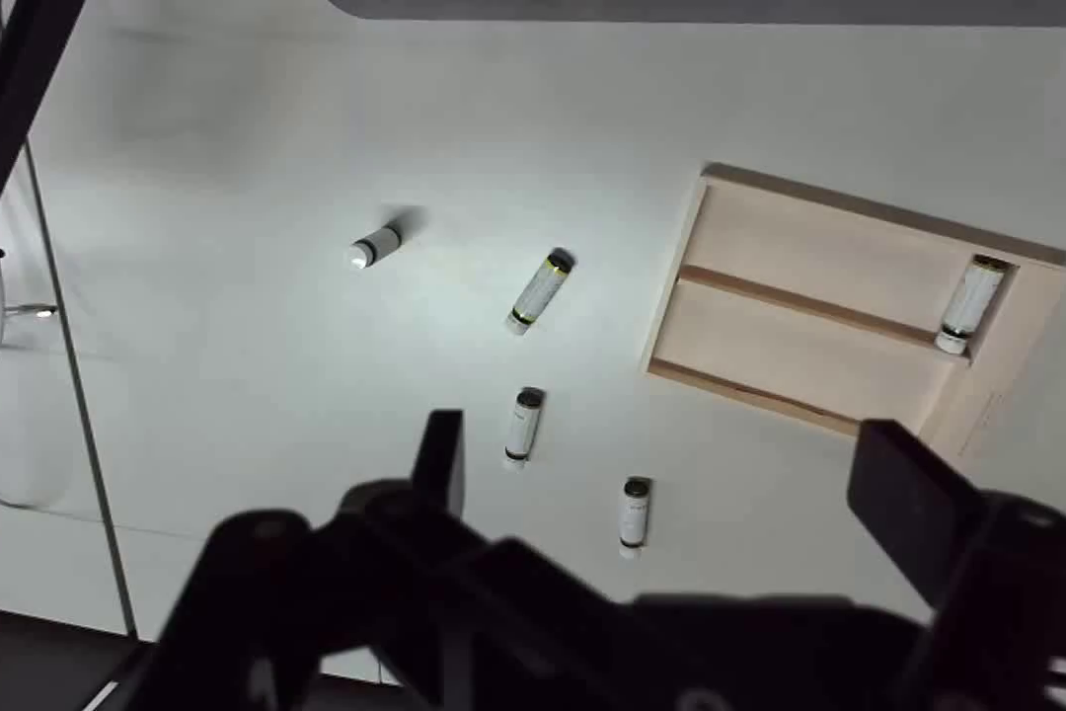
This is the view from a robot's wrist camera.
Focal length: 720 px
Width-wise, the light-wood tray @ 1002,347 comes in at 19.5 cm.
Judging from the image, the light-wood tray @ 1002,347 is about 28.7 cm long.
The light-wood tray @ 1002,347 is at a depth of 57.2 cm.
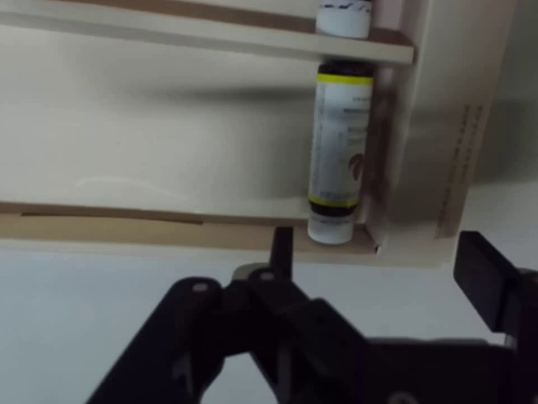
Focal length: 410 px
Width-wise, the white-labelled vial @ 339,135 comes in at 2.2 cm.
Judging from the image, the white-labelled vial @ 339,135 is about 7.8 cm long.
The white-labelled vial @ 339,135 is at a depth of 16.5 cm.
